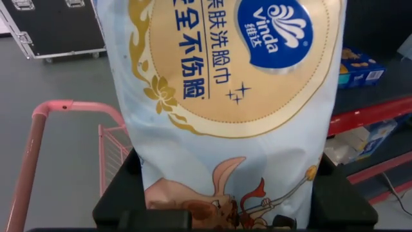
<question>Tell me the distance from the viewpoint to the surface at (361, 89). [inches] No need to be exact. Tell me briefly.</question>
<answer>21 inches from the camera.</answer>
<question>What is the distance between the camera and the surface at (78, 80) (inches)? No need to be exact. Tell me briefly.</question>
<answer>Estimated at 80 inches.</answer>
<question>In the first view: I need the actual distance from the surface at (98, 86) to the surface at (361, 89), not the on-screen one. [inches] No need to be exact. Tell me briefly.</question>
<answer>80 inches</answer>
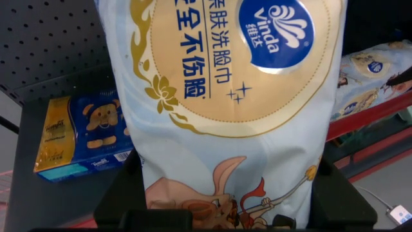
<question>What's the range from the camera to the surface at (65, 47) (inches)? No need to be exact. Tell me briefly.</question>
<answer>17 inches from the camera.</answer>
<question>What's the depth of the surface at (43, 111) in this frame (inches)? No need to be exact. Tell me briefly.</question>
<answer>18 inches or so.</answer>
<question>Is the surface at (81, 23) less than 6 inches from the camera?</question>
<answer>Nope.</answer>
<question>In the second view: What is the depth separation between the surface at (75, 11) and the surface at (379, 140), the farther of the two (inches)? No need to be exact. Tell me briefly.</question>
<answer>I'd say 18 inches.</answer>
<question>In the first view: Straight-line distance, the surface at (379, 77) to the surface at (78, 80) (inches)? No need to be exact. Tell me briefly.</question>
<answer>Approximately 88 inches.</answer>
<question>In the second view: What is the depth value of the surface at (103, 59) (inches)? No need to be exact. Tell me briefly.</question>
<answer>Estimated at 18 inches.</answer>
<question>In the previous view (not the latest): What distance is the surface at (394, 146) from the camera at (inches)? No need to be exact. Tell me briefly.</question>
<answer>Roughly 38 inches from the viewpoint.</answer>
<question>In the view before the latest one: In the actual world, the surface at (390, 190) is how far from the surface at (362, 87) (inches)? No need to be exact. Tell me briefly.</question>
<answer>Looks like 43 inches.</answer>
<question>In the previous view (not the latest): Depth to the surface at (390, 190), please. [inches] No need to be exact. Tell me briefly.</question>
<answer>Depth: 48 inches.</answer>
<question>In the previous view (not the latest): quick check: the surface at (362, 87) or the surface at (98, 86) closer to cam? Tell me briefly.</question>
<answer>The surface at (362, 87) is the nearer one.</answer>
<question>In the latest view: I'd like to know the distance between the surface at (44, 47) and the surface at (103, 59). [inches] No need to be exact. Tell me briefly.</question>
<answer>It comes to 4 inches.</answer>
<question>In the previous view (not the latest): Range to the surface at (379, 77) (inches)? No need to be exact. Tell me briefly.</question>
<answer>About 20 inches from the camera.</answer>
